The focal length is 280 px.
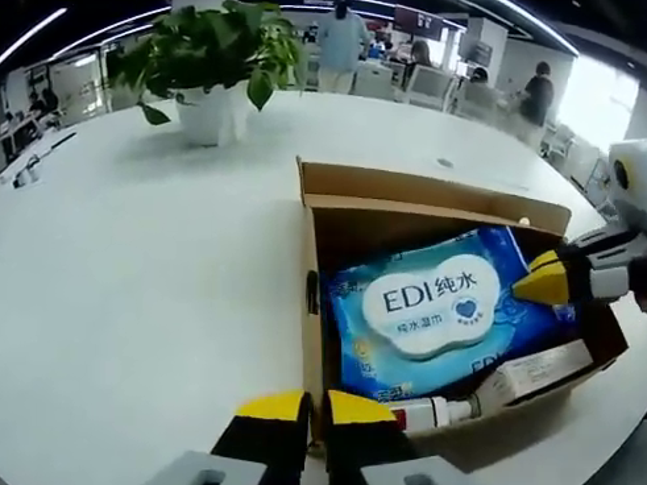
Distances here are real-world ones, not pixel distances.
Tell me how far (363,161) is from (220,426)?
45.3 cm

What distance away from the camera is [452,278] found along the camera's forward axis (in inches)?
7.74

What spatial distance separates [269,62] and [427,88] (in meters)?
2.341

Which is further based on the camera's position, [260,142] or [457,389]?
[260,142]

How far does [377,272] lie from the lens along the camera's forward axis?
21.7 cm

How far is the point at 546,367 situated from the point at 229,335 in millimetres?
254

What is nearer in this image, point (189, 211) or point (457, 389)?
point (457, 389)

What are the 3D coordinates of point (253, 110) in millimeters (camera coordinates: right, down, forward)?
(-192, -374, 700)

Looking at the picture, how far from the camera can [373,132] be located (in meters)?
0.627

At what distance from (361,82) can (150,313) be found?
2986mm

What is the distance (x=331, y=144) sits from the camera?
536 millimetres

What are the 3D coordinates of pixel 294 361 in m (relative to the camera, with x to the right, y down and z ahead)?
(-0.023, 0.093, 0.203)

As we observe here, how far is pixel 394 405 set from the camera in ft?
0.501

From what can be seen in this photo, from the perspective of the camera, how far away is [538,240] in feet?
0.769

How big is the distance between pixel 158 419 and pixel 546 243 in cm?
40.3

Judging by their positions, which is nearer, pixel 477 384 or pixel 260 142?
pixel 477 384

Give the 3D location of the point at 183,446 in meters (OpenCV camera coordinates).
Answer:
(-0.099, 0.142, 0.138)

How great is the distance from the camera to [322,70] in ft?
7.751

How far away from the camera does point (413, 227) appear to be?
21.8 centimetres

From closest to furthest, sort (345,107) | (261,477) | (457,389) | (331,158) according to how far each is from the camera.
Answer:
(261,477), (457,389), (331,158), (345,107)

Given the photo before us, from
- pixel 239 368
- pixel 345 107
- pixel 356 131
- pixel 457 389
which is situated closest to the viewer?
pixel 457 389

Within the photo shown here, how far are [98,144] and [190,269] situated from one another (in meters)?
0.631

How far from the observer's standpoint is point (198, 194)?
0.365 meters
